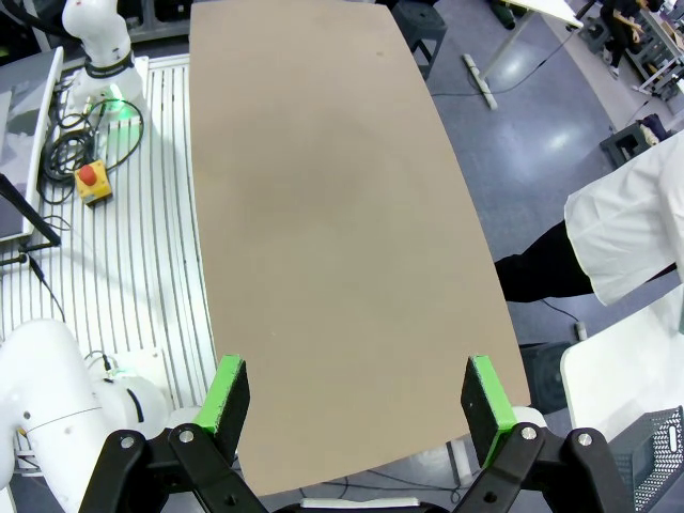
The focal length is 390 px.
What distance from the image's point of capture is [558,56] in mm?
2901

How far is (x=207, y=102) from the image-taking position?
764 millimetres

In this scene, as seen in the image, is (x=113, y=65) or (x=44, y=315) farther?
(x=113, y=65)

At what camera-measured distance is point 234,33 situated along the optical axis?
33.21 inches

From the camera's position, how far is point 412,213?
79.9 cm

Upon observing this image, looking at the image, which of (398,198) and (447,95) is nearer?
(398,198)

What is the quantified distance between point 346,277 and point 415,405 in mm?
272

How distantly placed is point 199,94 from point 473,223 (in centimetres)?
68.4

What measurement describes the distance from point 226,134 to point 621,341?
1.136 meters

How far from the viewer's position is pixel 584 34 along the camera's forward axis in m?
3.273

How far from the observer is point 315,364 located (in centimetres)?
65.4

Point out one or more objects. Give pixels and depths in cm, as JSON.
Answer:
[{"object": "red stop button", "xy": [91, 179], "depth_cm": 70.2}]

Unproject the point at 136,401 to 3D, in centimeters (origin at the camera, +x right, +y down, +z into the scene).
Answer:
(-32.9, 21.5, 52.7)

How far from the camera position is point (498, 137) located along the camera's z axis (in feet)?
7.326

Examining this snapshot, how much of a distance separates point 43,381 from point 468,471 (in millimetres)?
1694

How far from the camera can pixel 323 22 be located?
3.048 feet

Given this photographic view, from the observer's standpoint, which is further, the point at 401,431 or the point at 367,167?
the point at 367,167

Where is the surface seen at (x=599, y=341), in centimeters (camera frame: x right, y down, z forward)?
(66.9, 19.8, 84.5)
